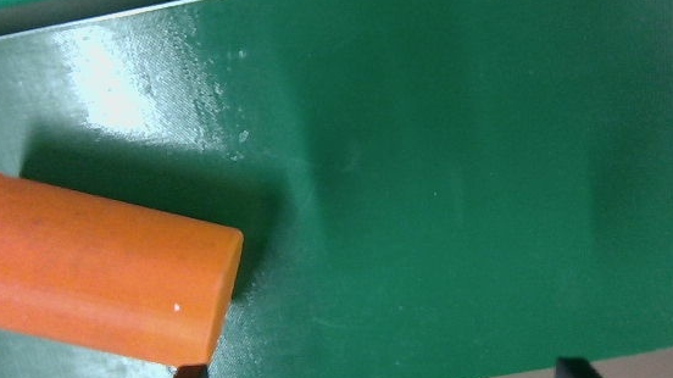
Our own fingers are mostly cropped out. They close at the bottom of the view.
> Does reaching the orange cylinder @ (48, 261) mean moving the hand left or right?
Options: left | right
left
